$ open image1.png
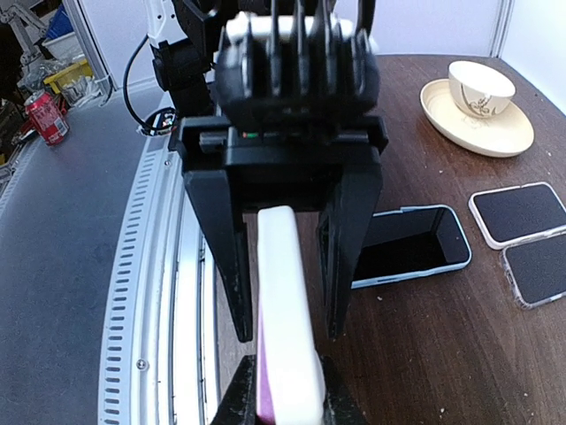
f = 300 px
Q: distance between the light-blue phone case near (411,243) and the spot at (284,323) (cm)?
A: ~24.4 centimeters
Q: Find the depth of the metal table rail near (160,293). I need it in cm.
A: ~28.4 centimeters
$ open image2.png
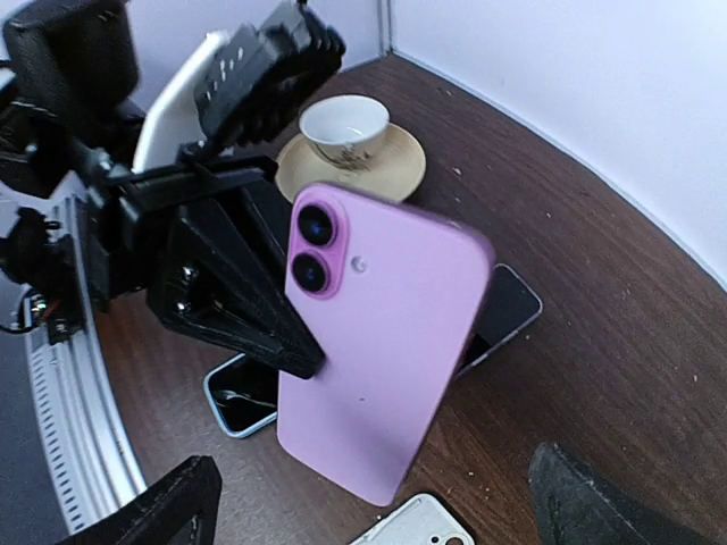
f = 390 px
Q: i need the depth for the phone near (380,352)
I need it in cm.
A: ~13.0 centimeters
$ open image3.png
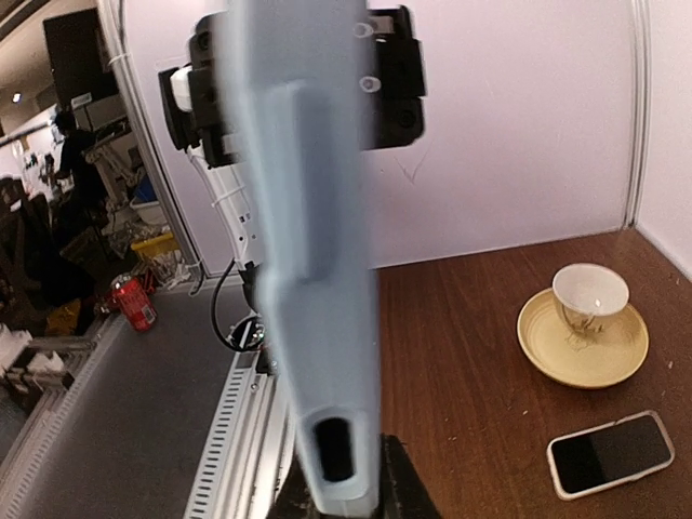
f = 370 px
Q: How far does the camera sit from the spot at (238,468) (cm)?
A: ~39.1 centimeters
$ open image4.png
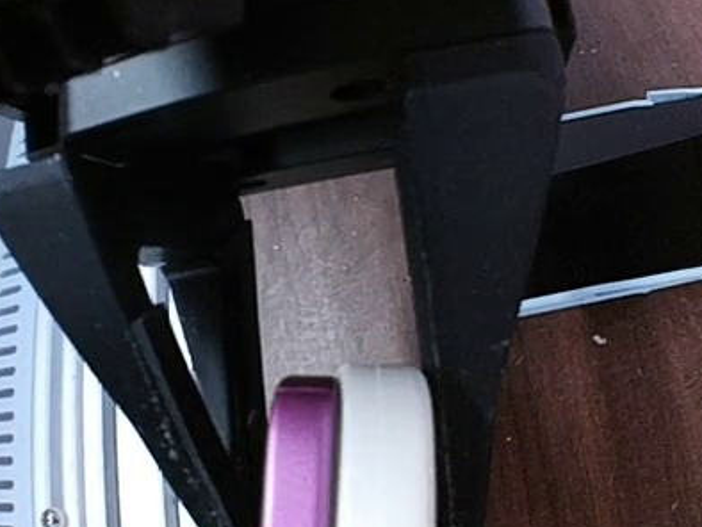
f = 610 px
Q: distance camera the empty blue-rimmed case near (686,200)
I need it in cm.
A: ~20.2 centimeters
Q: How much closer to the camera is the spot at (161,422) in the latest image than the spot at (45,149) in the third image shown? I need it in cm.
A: 226.4 centimeters
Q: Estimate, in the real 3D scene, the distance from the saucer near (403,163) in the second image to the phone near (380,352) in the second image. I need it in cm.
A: ~42.4 centimeters
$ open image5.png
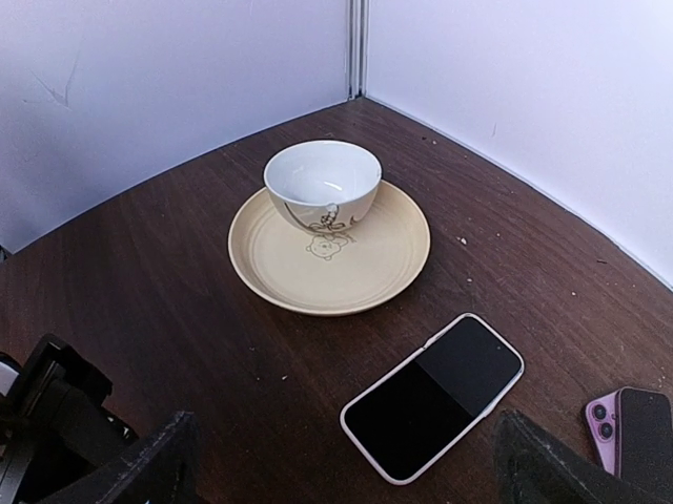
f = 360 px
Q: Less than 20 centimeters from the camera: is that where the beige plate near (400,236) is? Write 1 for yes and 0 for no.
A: 0
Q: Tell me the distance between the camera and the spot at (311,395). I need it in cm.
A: ~26.3 centimeters
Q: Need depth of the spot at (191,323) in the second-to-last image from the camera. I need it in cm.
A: ~12.4 centimeters
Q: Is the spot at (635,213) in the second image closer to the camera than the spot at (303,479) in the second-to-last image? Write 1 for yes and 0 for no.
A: 0
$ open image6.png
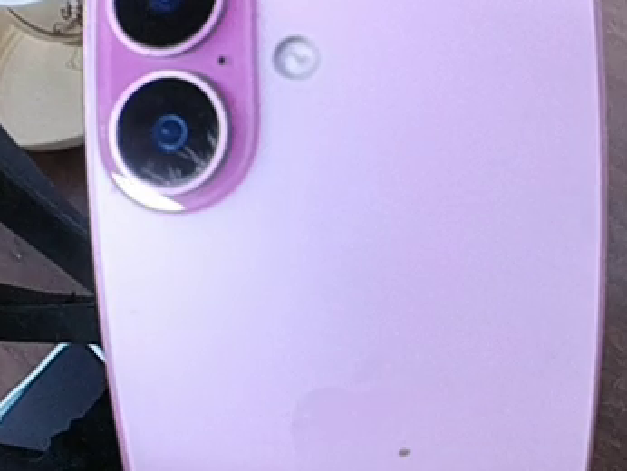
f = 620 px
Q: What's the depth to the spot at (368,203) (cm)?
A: ~7.6 centimeters
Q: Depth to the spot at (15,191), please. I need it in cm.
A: ~13.6 centimeters
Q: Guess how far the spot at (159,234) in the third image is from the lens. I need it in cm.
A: ~91.1 centimeters
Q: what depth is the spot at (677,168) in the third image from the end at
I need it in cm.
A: ~20.8 centimeters
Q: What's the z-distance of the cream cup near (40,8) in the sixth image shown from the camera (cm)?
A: ~33.9 centimeters
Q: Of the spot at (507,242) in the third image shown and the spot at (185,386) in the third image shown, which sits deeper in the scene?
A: The spot at (507,242) in the third image shown
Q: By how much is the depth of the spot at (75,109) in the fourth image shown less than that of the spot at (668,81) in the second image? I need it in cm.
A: 26.7 centimeters
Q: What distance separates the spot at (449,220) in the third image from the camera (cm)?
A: ~71.4 centimeters
